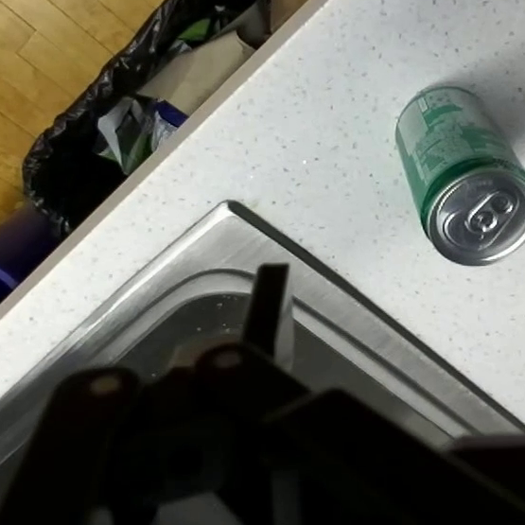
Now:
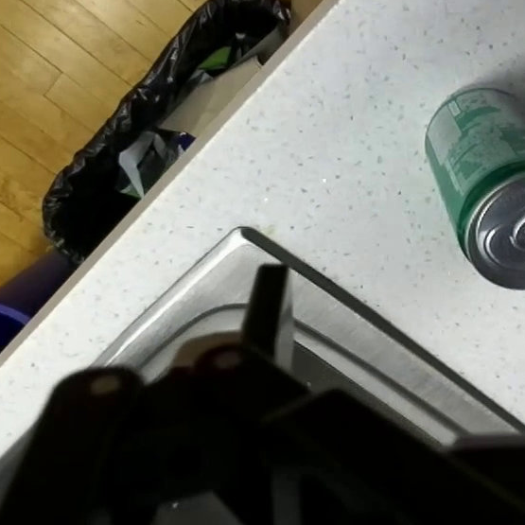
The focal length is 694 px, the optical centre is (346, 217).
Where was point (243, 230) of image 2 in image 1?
[230, 203]
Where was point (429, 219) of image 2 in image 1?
[396, 200]
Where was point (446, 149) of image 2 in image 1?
[414, 142]
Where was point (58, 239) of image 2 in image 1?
[37, 199]
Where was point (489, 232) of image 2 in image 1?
[448, 216]
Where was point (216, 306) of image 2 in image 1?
[203, 270]
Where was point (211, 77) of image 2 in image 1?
[190, 47]
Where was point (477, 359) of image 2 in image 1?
[433, 324]
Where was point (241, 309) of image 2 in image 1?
[225, 274]
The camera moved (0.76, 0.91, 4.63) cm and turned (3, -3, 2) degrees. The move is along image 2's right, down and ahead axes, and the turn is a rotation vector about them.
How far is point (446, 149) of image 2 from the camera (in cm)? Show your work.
Same point in image 1: (414, 142)
Lens distortion: small
With the camera's turn undone = (414, 142) rotated by (-3, 3, -2) degrees = (448, 175)
Disparity in y = 175 − 149 = 26 px
Pixels from centre = 175 − 217 = -42 px
Depth = (focal length × move down − pixels from centre × move ahead) / disparity = (694 × 0.91 − (-42) × 4.63) / 26 = (631.54 − (-194.46)) / 26 = 826 / 26 = 31.8 cm
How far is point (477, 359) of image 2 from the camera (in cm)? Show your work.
Same point in image 1: (433, 324)
Lens distortion: small
With the camera's turn undone = (433, 324) rotated by (-3, 3, -2) degrees = (476, 359)
Disparity in x = 476 − 477 = -1 px, too small to triangulate
Depth ≈ 44.2 cm
